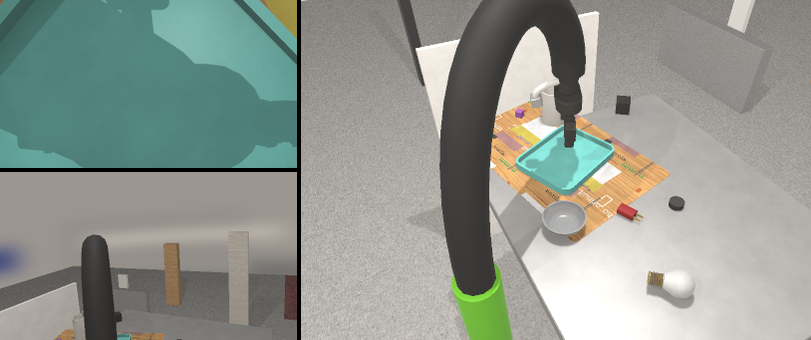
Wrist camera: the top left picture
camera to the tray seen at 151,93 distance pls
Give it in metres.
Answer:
about 0.166m
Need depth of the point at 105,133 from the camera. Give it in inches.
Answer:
about 6.8in
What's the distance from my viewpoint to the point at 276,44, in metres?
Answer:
about 0.157m
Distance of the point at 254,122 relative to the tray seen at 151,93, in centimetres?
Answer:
about 6.3cm
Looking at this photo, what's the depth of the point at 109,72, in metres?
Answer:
about 0.165m
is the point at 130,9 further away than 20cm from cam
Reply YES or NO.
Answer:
NO
